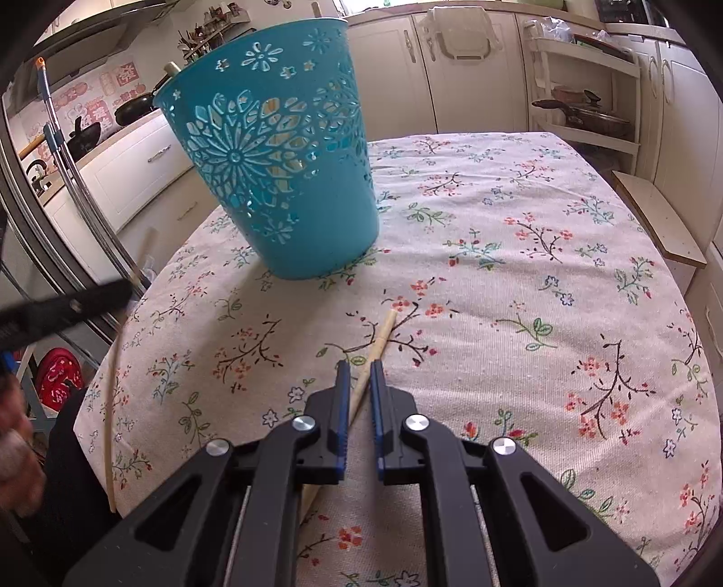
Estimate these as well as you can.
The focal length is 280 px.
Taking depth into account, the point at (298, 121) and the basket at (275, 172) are 3.0cm apart.
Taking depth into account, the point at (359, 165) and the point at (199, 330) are 16.5cm apart.
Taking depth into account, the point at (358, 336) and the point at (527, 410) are 9.4cm apart.
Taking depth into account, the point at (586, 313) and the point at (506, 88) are 102.5cm apart.
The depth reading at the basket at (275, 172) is 13.0cm.
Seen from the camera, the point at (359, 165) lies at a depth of 15.8cm.
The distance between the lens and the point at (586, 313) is 11.4cm.
